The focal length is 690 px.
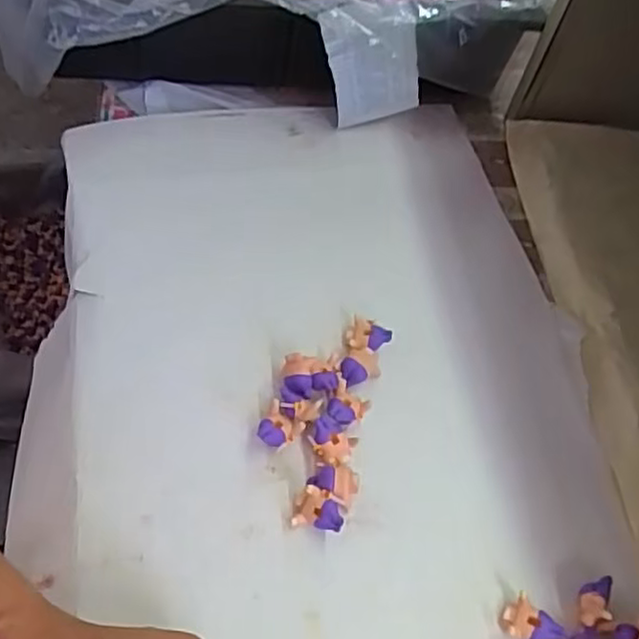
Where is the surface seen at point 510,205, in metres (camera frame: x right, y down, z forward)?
(0.159, -0.095, 0.599)

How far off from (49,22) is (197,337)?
10.44 inches

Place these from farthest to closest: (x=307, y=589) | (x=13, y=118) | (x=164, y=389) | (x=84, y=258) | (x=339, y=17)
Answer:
(x=13, y=118)
(x=339, y=17)
(x=84, y=258)
(x=164, y=389)
(x=307, y=589)

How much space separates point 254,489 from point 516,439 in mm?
179

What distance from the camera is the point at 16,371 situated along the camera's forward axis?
1.009 meters

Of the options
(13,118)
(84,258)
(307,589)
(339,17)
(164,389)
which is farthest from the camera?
(13,118)

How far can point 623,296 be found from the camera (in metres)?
0.542

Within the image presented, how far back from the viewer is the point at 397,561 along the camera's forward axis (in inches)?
16.12

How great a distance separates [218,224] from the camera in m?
0.545

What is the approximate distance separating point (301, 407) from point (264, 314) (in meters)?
0.085

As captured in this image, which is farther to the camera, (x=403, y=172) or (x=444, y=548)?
(x=403, y=172)

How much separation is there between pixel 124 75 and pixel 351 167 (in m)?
0.219

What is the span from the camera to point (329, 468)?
0.419 metres

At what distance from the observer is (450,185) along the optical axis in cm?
59.7

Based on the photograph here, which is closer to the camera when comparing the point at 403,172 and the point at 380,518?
the point at 380,518

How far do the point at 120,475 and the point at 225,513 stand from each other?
0.069 metres

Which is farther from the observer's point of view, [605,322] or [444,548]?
[605,322]

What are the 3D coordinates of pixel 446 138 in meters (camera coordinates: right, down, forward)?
(0.111, -0.161, 0.632)

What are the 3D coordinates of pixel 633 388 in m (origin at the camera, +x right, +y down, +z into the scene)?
(0.214, 0.048, 0.489)

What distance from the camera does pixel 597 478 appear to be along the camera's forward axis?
0.455 meters

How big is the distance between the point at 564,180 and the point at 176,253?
1.071 feet

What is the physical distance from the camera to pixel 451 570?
1.347 feet

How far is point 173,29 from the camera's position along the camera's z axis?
21.52 inches
